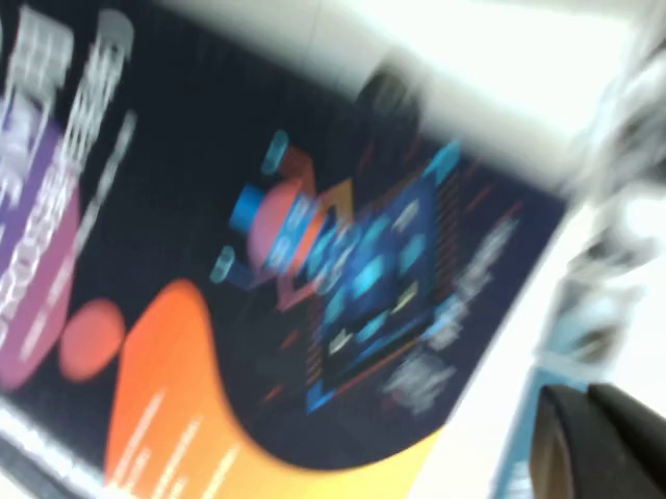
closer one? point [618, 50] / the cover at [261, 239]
Point [618, 50]
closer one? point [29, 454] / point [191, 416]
Point [191, 416]
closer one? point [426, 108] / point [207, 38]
Point [426, 108]
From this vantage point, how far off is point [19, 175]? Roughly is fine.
29 centimeters
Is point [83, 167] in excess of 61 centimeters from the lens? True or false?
False
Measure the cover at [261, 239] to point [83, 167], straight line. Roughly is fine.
10 centimeters
